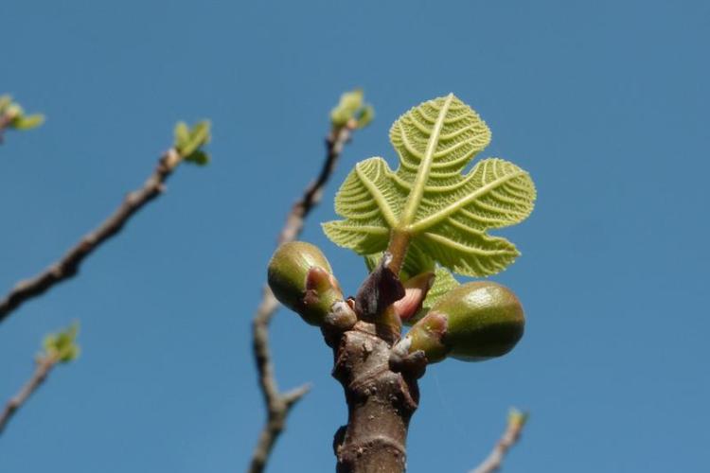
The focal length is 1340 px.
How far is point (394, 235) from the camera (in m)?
0.286
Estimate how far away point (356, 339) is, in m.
0.257
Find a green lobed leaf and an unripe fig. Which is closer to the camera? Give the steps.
Green lobed leaf: at (434, 194), depth ≈ 29.2 cm
Unripe fig: at (470, 324), depth ≈ 26.5 cm
Comparison: 26.5 < 29.2
Closer: unripe fig
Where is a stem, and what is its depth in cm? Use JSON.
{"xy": [398, 250], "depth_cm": 28.3}
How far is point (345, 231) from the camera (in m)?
0.297
